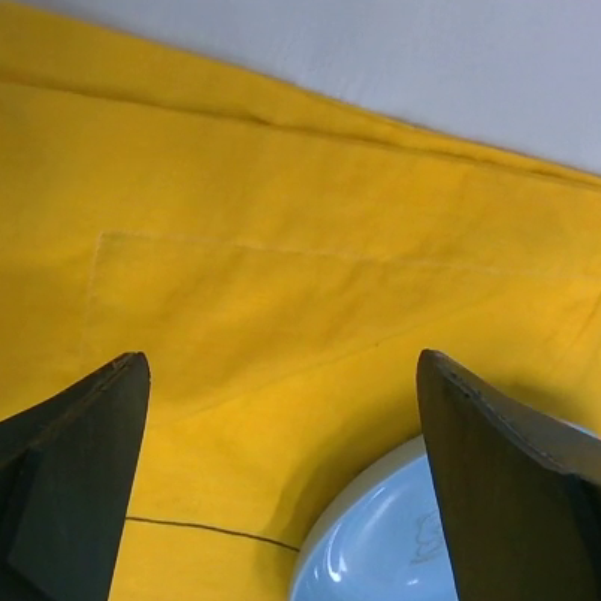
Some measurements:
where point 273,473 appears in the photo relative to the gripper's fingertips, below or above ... Below
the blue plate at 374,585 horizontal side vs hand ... Right
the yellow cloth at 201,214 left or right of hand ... Left
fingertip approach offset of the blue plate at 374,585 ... 6 millimetres
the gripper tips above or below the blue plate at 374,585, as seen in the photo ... Above
